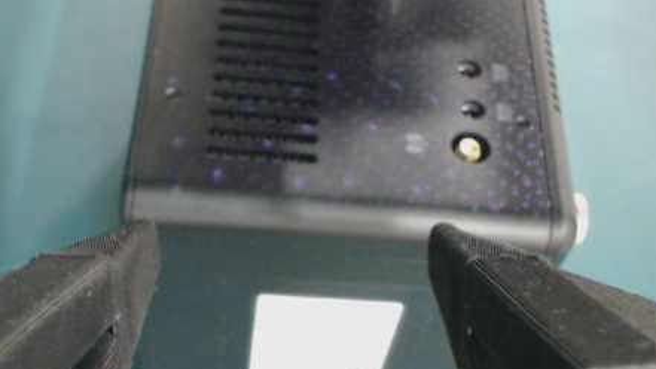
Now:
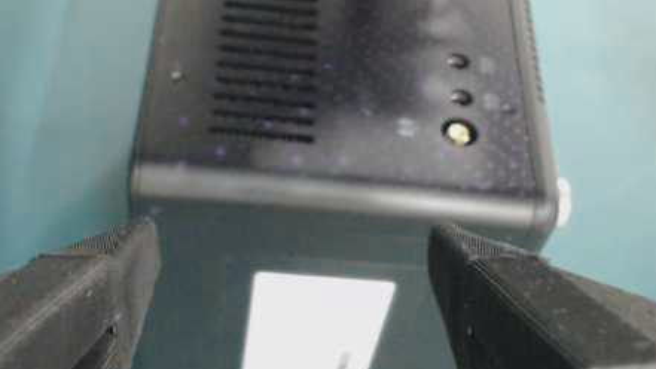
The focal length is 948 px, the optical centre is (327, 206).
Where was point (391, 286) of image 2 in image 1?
[400, 307]
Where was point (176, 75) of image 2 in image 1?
[170, 91]
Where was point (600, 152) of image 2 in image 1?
[616, 139]
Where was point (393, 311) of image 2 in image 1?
[401, 331]
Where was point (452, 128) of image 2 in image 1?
[463, 143]
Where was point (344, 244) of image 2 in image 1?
[349, 267]
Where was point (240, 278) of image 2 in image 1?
[241, 300]
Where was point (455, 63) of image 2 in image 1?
[466, 70]
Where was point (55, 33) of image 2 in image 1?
[54, 22]
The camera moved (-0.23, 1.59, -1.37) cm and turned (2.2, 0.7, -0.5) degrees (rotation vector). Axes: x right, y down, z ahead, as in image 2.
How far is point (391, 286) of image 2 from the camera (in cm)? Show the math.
In image 1: (400, 307)
Lens distortion: small
With the camera's turn undone = (400, 307) rotated by (-2.2, -0.7, 0.5) degrees = (388, 344)
Disparity in y = 344 − 286 = 58 px
Pixels from centre = 344 − 206 = 138 px
Depth = (focal length × move down − pixels from centre × move ahead) ÷ disparity = (948 × 1.59 − 138 × (-1.37)) ÷ 58 = (1507.32 − (-189.06)) ÷ 58 = 1696.38 ÷ 58 = 29.2 cm
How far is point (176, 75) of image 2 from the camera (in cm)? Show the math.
In image 1: (170, 91)
Lens distortion: small
With the camera's turn undone = (170, 91) rotated by (-2.2, -0.7, 0.5) degrees = (160, 126)
Disparity in y = 126 − 75 = 51 px
Pixels from centre = 126 − 206 = -80 px
Depth = (focal length × move down − pixels from centre × move ahead) ÷ disparity = (948 × 1.59 − (-80) × (-1.37)) ÷ 51 = (1507.32 − 109.6) ÷ 51 = 1397.72 ÷ 51 = 27.4 cm
